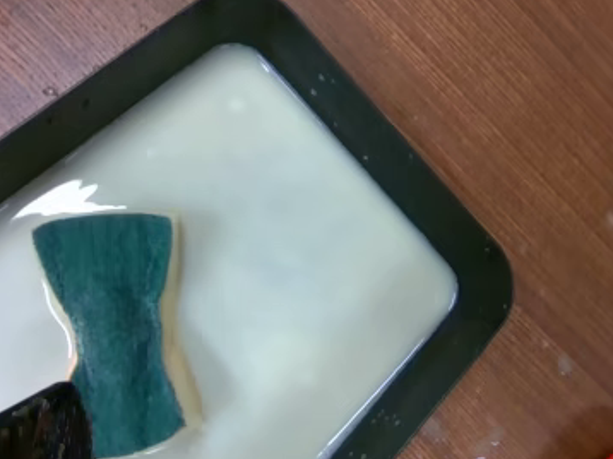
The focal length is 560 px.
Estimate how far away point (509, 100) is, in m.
0.317
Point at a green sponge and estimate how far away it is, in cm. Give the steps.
Position in the image: (110, 259)
Endpoints: (100, 215), (163, 441)
Span in the image = √((163 - 100)² + (441 - 215)²) = 235 px
Real span ≈ 8.5 cm
Distance = focal length × real span / span in the image = 560 × 8.5 / 235 = 20.3 cm
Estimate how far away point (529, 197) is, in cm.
31.1
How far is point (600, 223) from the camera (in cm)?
32.4
